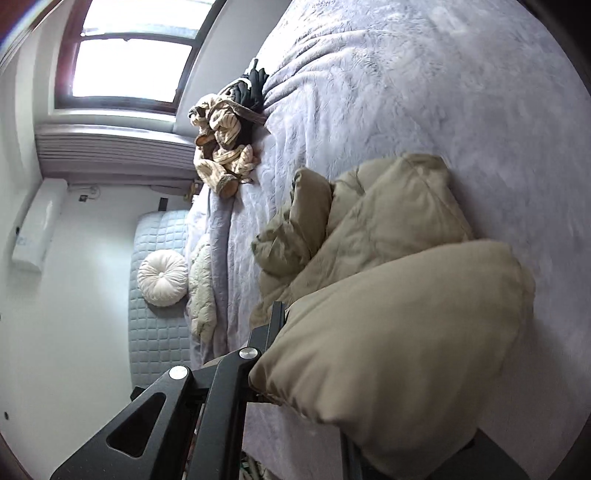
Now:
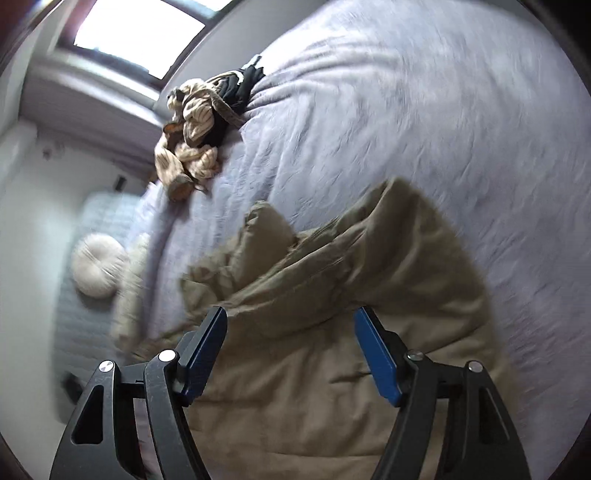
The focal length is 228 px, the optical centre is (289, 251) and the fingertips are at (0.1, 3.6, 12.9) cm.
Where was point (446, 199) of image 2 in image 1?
[418, 129]
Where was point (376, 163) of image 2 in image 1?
[370, 119]
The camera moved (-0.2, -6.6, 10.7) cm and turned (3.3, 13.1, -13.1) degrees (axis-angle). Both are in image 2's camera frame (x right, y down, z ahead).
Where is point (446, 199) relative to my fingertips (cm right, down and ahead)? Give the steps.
In image 1: (418, 129)
Lens distortion: too large to triangulate
Estimated depth ≈ 17.4 cm
Right of the camera ≈ 14.9 cm
Down from the camera ≈ -5.0 cm
Offset = (right, down, depth) - fingertips = (14.9, -5.0, 17.4) - (0.1, 3.6, 12.9) = (14.8, -8.6, 4.5) cm
Between the fingers? no
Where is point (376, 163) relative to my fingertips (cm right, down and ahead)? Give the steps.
In image 1: (370, 119)
Lens distortion: too large to triangulate
Estimated depth ≈ 24.1 cm
Right of the camera ≈ 10.4 cm
Down from the camera ≈ -10.5 cm
Offset = (right, down, depth) - fingertips = (10.4, -10.5, 24.1) - (0.1, 3.6, 12.9) = (10.3, -14.1, 11.2) cm
Between the fingers? no
